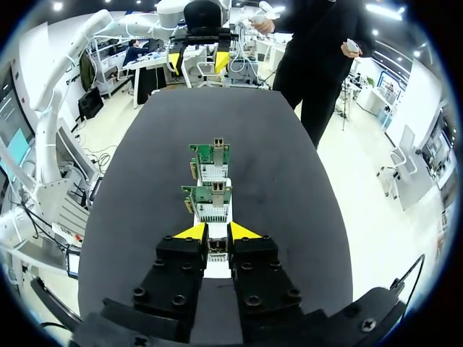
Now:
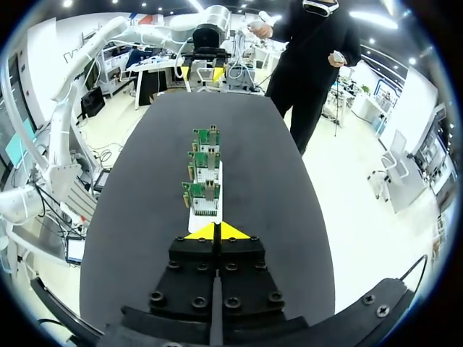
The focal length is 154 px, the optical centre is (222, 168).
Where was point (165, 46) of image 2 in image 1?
[154, 35]
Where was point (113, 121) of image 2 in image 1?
[112, 121]
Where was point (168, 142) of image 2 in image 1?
[161, 150]
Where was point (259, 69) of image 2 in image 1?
[261, 61]
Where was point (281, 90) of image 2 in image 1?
[288, 82]
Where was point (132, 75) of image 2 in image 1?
[129, 73]
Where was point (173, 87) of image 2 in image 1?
[172, 83]
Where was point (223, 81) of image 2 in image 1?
[225, 75]
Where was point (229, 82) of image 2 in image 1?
[231, 75]
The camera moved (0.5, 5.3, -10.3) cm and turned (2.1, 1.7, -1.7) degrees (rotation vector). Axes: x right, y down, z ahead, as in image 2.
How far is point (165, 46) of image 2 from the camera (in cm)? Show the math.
In image 1: (154, 35)
Lens distortion: too large to triangulate
Estimated depth ≈ 42.6 cm
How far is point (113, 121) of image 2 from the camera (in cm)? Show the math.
In image 1: (112, 121)
Lens distortion: too large to triangulate
Estimated depth ≈ 196.5 cm
